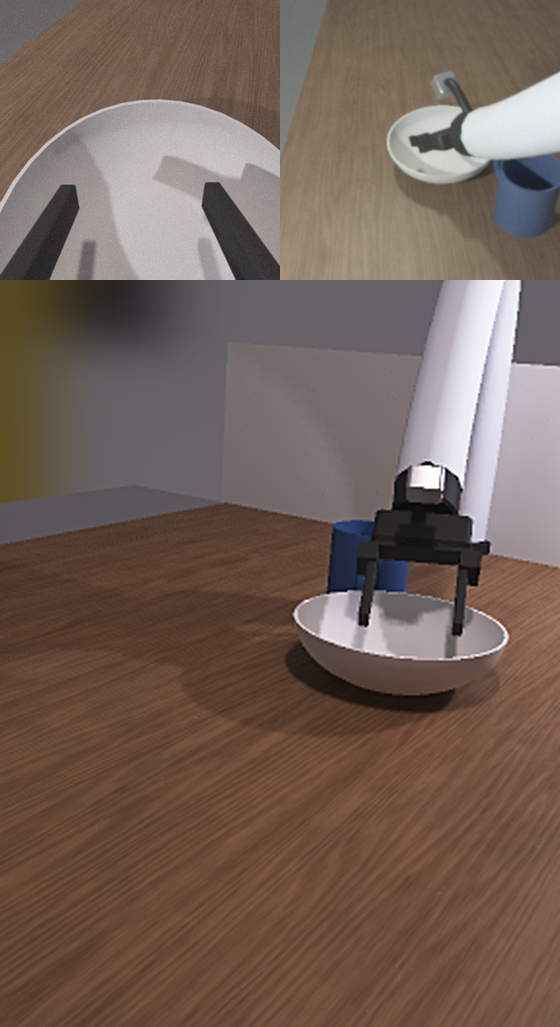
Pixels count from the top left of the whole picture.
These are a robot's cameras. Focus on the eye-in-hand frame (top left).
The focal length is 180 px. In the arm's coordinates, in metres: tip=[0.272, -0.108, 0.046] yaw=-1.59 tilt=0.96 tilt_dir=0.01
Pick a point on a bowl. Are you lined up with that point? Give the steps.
Bowl: pixel (146, 191)
Going straight down, the gripper lands at: (142, 213)
Offset right in the picture: about 0.005 m
Offset up in the picture: about 0.018 m
Picture right, in the arm's axes = (cos(yaw), sin(yaw)) = (cos(-1.59), sin(-1.59)) = (-0.019, -1.000)
Picture up, in the arm's axes = (-sin(yaw), cos(yaw)) = (1.000, -0.019)
Move = offset right * picture right + offset up * picture up = 0.005 * (-0.019, -1.000) + 0.018 * (1.000, -0.019) = (0.018, -0.005) m
Goal = tip + move = (0.272, -0.108) + (0.018, -0.005) = (0.290, -0.113) m
Length of the move = sqrt(0.018^2 + (-0.005)^2) = 0.019 m
Lined up (within 0.02 m)? 0.019 < 0.02, so yes
